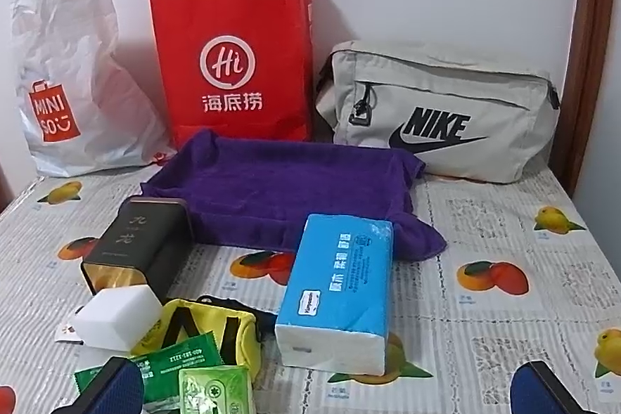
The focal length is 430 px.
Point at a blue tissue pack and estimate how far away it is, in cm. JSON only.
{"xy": [340, 291], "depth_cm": 35.6}
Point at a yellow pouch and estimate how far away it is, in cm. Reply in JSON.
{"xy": [206, 323], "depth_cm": 36.2}
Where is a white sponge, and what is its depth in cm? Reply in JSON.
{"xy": [122, 315], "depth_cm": 29.9}
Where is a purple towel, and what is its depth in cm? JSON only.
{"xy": [291, 196], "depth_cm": 57.4}
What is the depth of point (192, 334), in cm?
34.9
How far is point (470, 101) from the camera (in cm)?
57.9
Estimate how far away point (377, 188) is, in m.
0.588
